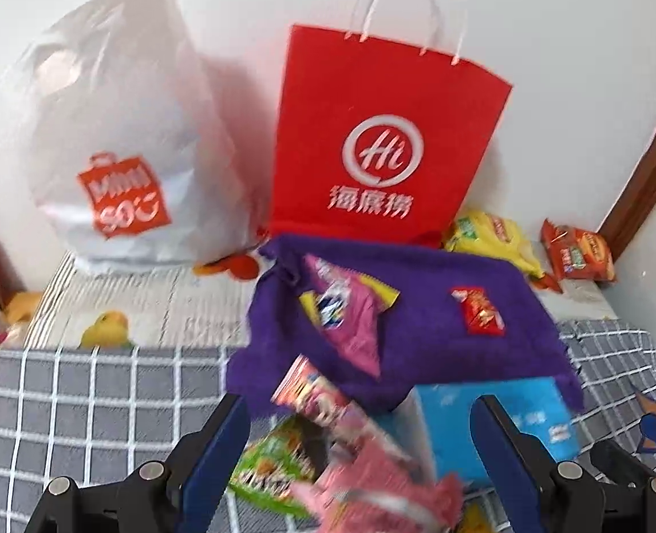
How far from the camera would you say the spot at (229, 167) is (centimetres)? 36.3 centimetres
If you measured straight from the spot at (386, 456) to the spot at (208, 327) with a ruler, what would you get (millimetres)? 218 millimetres
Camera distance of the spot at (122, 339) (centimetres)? 31.0 centimetres
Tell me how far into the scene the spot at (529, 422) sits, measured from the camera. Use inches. 9.3 inches
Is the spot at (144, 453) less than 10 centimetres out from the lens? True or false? false
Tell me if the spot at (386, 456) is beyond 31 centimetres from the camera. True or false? false
